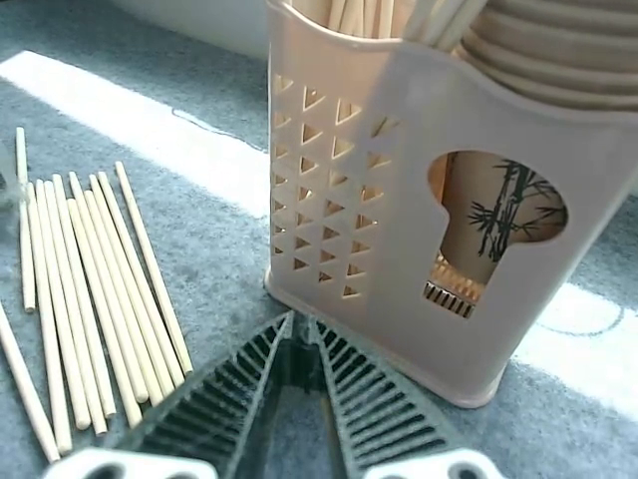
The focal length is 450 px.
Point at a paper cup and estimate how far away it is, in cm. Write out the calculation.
Position in the image: (501, 205)
Edge pixels: (452, 156), (513, 242)
Span in the image = √((513 − 452)² + (242 − 156)²) = 105 px
Physical span ≈ 3.9 cm
Distance = focal length × physical span ÷ span in the image = 450 × 3.9 ÷ 105 = 16.7 cm
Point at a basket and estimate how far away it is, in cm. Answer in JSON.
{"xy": [360, 219], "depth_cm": 19.3}
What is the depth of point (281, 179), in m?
0.212
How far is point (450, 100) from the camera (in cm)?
14.2
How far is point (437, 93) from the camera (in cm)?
14.3
